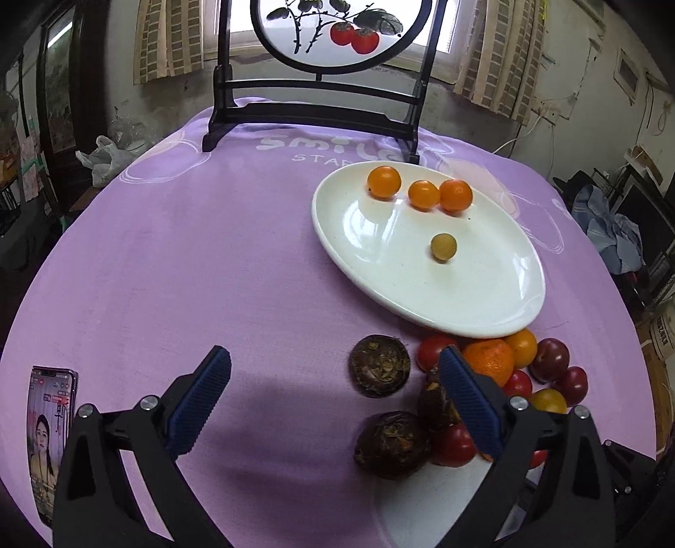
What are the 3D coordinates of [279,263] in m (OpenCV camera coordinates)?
(-0.047, -0.012, 0.219)

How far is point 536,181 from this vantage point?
17.79 inches

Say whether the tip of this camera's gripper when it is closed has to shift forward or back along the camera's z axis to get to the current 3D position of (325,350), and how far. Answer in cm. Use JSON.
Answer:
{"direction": "forward", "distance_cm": 4.5}

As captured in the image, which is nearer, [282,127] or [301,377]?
[301,377]

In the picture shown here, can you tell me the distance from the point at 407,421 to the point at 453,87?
3.714 feet

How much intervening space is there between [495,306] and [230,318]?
0.757ft

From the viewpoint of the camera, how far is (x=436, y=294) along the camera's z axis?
212mm

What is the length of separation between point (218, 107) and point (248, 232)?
0.301 metres

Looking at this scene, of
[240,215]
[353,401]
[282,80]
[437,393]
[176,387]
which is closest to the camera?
[176,387]

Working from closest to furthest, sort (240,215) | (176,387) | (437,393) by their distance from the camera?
(176,387) < (437,393) < (240,215)

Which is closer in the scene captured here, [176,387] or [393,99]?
[176,387]

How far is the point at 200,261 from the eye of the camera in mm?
208

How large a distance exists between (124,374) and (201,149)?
1.226 feet

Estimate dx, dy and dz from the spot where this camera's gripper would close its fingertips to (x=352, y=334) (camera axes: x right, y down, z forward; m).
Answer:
(0.014, 0.006, 0.055)

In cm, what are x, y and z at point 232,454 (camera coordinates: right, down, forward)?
(-6.1, 10.6, 12.1)

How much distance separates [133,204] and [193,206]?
0.301ft

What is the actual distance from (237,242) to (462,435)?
0.234 meters

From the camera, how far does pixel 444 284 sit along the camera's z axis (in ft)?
0.726

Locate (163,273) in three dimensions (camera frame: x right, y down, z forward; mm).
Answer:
(-149, -4, 193)

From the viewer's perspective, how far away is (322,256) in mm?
231

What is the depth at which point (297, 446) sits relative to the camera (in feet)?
0.432

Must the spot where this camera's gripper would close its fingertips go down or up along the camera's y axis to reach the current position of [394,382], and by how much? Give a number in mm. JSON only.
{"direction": "down", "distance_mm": 30}

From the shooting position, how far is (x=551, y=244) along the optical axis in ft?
0.992

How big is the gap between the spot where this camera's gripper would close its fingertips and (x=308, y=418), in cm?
5.7

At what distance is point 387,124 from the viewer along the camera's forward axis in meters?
0.387

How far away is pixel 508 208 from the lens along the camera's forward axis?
13.26 inches
